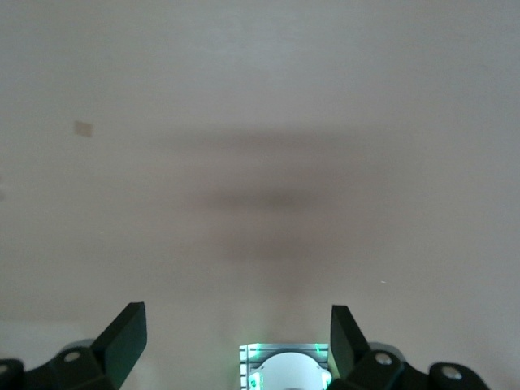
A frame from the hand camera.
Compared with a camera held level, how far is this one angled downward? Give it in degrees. 70
